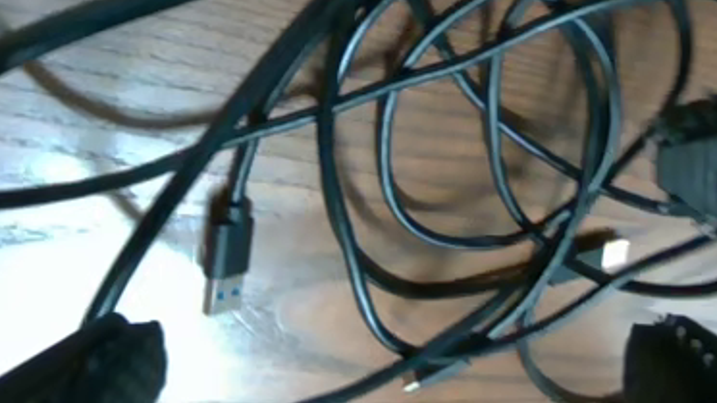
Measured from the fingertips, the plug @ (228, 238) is 0.111 m away.
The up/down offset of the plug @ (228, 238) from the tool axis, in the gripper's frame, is 0.043 m down.
